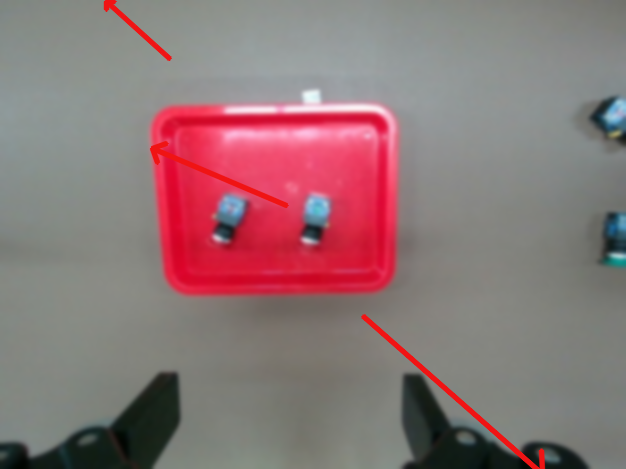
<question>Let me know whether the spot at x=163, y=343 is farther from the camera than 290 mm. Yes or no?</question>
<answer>Yes</answer>
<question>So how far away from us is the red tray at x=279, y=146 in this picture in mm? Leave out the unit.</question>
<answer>534</answer>
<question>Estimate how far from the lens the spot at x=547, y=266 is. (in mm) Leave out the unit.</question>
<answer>575</answer>
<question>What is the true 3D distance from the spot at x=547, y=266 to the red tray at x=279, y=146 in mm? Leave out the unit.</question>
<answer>442</answer>
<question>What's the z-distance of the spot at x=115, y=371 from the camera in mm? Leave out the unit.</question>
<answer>602</answer>
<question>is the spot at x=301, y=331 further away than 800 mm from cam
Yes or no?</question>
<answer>No</answer>
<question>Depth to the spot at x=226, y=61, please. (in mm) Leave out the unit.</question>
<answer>512</answer>
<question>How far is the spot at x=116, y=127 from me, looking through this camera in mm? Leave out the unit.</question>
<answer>527</answer>
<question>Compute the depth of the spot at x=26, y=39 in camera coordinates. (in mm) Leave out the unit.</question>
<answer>503</answer>
